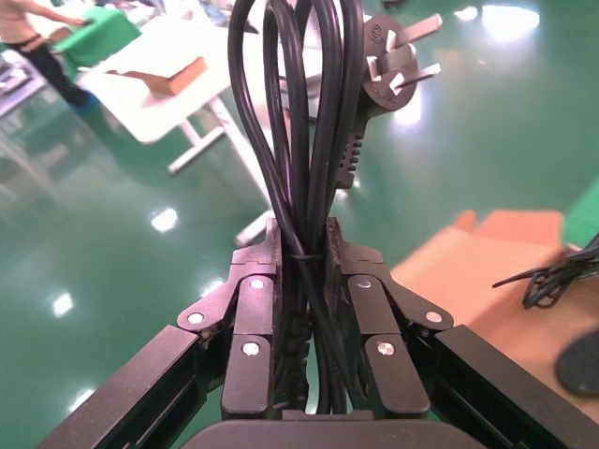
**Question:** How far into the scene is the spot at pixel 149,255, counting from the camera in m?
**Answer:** about 2.08 m

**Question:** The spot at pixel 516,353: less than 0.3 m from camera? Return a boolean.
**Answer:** false

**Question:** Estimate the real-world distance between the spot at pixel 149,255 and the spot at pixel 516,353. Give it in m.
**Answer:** about 1.91 m

